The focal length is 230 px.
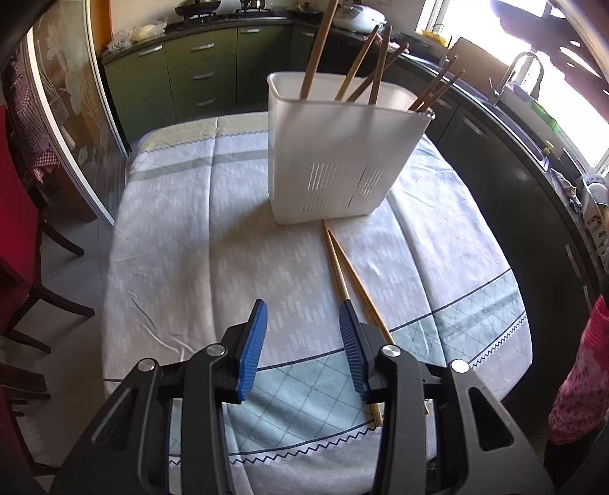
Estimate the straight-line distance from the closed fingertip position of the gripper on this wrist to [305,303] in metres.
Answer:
0.10

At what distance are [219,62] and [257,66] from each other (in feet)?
0.94

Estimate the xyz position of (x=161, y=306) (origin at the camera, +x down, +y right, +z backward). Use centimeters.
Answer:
(5.9, -14.5, -20.6)

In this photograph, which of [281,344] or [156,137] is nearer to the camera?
[281,344]

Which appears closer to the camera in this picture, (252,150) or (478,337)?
(478,337)

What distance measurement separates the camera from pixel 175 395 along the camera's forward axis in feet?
0.21

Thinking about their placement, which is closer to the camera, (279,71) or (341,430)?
(341,430)

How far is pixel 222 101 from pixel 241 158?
1517 millimetres

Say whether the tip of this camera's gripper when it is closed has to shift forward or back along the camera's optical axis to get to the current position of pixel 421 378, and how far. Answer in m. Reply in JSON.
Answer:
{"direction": "back", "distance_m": 0.065}

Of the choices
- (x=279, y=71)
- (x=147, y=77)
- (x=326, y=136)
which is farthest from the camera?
(x=279, y=71)

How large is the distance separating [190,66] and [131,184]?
137.8cm

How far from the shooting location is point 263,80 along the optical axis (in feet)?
4.60

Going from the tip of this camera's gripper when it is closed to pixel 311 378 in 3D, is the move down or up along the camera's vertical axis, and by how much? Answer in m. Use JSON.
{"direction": "down", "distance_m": 0.085}

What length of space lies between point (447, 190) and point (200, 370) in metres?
0.44

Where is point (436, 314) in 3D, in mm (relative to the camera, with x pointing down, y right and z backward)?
(77, 159, -239)

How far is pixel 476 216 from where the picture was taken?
33.5 centimetres

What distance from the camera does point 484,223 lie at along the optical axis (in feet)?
1.09

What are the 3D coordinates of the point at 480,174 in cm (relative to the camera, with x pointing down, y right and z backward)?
(-28.0, 66.6, -65.5)

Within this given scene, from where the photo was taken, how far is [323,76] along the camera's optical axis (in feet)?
0.55

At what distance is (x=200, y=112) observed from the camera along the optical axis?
1.38 metres

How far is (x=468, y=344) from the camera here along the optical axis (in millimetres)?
224

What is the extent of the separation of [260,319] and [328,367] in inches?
5.16

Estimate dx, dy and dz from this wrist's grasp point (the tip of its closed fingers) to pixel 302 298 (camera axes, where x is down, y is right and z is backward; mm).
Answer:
(14, 0, -102)

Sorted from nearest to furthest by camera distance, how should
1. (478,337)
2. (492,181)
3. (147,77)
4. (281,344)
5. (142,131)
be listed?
(281,344) → (478,337) → (492,181) → (147,77) → (142,131)

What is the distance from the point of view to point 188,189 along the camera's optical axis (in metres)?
0.28

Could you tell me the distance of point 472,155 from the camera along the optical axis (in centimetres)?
65.3

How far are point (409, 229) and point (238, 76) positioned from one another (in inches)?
65.07
